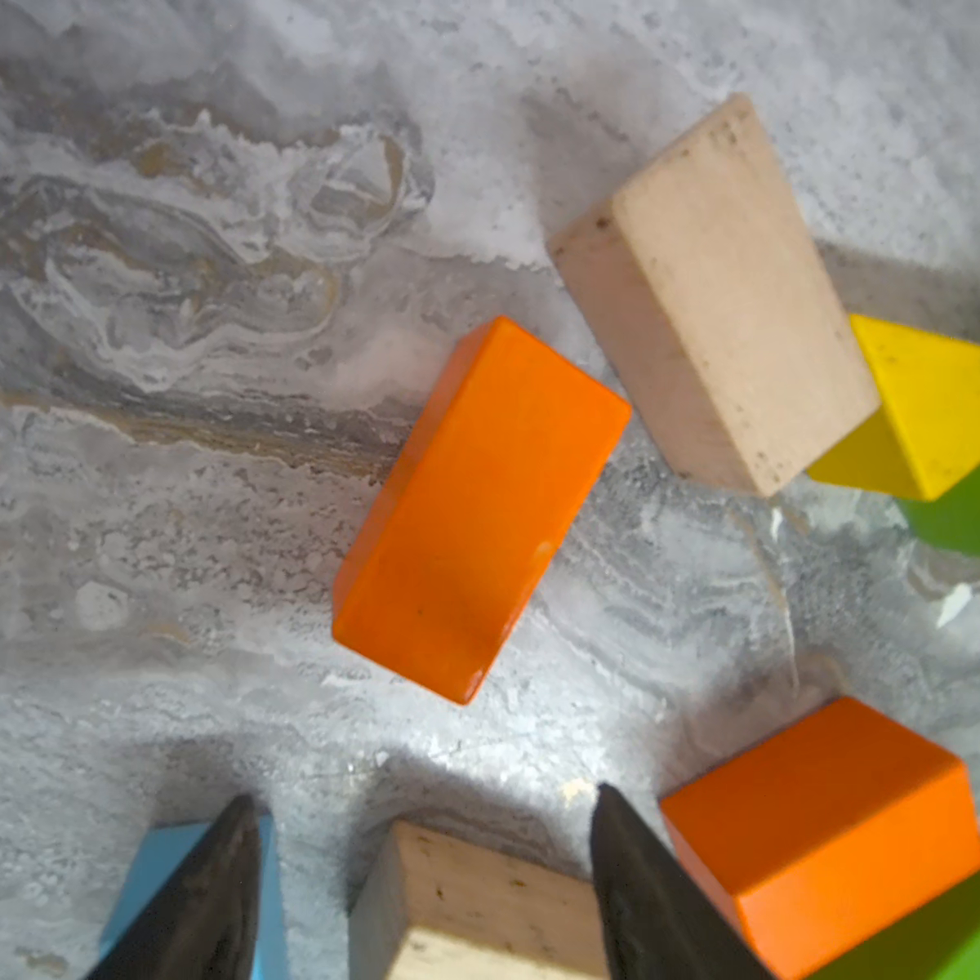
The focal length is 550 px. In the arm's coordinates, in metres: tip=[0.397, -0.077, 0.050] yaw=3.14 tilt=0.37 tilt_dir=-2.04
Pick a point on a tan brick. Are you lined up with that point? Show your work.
Tan brick: pixel (469, 908)
Going straight down, the gripper lands at: (401, 713)
Error right in the picture ≈ 0.011 m
Error up in the picture ≈ -0.033 m
Picture right, in the arm's axes = (cos(yaw), sin(yaw)) = (cos(3.14), sin(3.14)) = (-1.000, 0.002)
Picture up, in the arm's axes = (-sin(yaw), cos(yaw)) = (-0.002, -1.000)
Move = error right · picture right + error up · picture up = 0.011 · (-1.000, 0.002) + (-0.033) · (-0.002, -1.000) = (-0.011, 0.033) m
Target = tip + move = (0.397, -0.077) + (-0.011, 0.033) = (0.386, -0.044) m
Length of the move = √((-0.011)² + 0.033²) = 0.035 m
Lined up (within 0.02 m)? 0.035 ≥ 0.02, so no
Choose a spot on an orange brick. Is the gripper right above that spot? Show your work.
Orange brick: pixel (478, 508)
Going straight down, the gripper lands at: (401, 713)
Error right in the picture ≈ 0.010 m
Error up in the picture ≈ 0.049 m
Picture right, in the arm's axes = (cos(yaw), sin(yaw)) = (cos(3.14), sin(3.14)) = (-1.000, 0.002)
Picture up, in the arm's axes = (-sin(yaw), cos(yaw)) = (-0.002, -1.000)
Move = error right · picture right + error up · picture up = 0.010 · (-1.000, 0.002) + 0.049 · (-0.002, -1.000) = (-0.010, -0.049) m
Target = tip + move = (0.397, -0.077) + (-0.010, -0.049) = (0.387, -0.126) m
Length of the move = √((-0.010)² + (-0.049)²) = 0.050 m
Lined up (within 0.02 m)? 0.050 ≥ 0.02, so no
